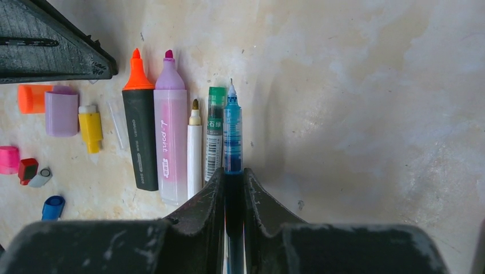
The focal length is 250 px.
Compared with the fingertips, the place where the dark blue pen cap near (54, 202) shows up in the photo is lower.
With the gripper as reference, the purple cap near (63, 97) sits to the left.
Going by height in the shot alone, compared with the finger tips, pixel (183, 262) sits lower.
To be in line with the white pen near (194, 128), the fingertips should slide 26 millimetres left.
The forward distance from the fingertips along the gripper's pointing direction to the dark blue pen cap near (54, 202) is 34 millimetres.
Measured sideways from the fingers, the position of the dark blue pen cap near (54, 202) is 193 millimetres left.
